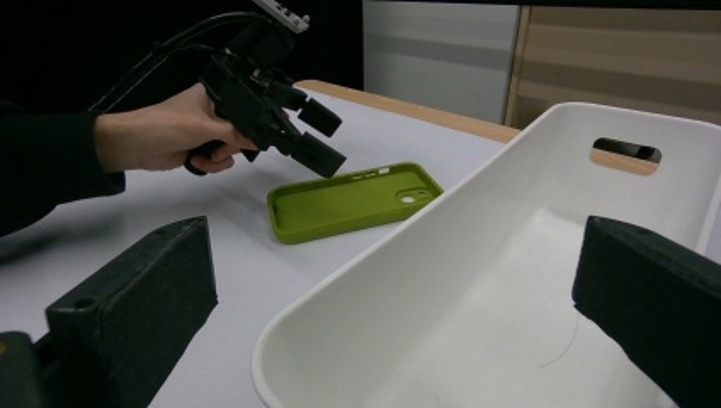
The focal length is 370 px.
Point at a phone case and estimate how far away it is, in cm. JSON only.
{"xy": [323, 208], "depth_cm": 33.2}
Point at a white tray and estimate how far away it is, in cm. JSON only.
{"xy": [441, 325], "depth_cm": 21.8}
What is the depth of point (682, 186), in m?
0.236
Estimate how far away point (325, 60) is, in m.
1.439
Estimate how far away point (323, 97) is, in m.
0.606
